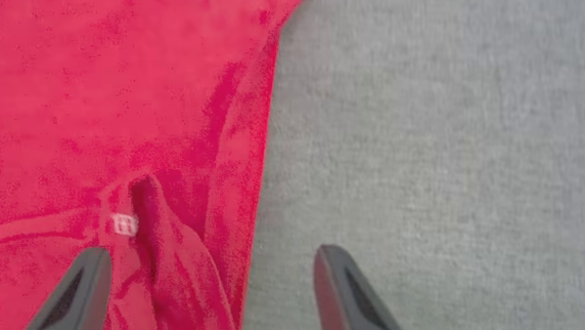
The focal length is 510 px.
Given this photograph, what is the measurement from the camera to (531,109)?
21.9cm

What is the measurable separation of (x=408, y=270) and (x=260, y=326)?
5.7 cm

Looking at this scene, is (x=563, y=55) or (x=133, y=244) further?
(x=563, y=55)

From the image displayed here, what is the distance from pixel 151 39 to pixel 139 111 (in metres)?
0.033

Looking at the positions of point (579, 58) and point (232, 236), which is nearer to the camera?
point (232, 236)

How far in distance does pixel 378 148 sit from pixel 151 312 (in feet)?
0.349

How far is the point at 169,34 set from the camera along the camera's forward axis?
0.212m

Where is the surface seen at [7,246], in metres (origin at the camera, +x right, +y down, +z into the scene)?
(-0.104, 0.030, 0.172)

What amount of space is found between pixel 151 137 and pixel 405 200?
0.330ft

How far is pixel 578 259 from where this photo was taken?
7.90 inches

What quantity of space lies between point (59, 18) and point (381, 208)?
15.9cm

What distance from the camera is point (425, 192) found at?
0.204 metres

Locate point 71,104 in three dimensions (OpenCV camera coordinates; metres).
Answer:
(-0.092, -0.025, 0.202)

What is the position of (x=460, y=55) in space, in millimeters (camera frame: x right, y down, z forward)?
(68, -44, 225)

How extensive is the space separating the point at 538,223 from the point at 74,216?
6.73 inches

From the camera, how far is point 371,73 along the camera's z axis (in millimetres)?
218

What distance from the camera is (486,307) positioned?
193 millimetres

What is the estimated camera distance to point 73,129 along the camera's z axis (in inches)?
7.79

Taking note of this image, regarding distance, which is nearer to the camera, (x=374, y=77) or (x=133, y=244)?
(x=133, y=244)

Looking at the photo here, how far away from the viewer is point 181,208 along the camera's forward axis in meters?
0.186

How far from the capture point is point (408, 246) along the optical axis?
19.7 centimetres
